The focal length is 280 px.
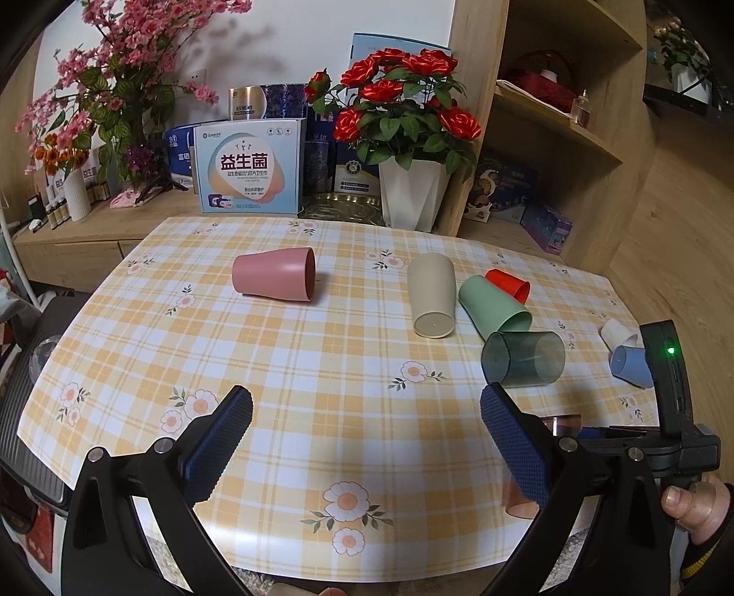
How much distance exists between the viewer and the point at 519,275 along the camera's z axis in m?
0.530

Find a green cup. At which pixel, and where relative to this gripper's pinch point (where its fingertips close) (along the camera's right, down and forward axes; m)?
[492, 305], offset (0.165, -0.035, 0.211)

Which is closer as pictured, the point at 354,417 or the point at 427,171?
the point at 354,417

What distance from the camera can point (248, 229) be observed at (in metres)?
0.526

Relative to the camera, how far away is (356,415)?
26.8 centimetres

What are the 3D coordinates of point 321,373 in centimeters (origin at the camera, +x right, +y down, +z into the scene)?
(-4.8, 7.6, 30.2)

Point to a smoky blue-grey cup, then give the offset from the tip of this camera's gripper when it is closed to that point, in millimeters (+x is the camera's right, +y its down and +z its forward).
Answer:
[522, 358], offset (175, 24, 145)

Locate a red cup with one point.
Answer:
(508, 283)

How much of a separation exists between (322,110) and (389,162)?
0.563ft

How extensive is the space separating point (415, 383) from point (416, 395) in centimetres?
1.6

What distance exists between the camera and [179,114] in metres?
0.667

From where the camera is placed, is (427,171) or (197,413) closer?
(197,413)

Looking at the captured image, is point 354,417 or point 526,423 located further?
point 354,417

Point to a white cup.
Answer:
[619,333]

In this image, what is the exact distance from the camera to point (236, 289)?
0.359 m

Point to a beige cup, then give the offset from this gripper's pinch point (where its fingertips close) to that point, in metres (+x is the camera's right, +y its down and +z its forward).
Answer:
(431, 294), offset (0.083, -0.048, 0.215)

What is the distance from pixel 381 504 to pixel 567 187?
0.936 meters

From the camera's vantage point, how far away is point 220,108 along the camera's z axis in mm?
681

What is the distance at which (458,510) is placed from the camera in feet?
0.649

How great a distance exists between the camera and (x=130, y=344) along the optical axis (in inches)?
10.90

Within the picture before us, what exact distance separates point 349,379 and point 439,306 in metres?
0.137

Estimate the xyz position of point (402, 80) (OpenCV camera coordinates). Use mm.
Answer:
(61, -372, 355)

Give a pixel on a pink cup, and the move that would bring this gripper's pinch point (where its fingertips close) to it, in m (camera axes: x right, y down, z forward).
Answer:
[275, 274], offset (-0.112, -0.072, 0.210)
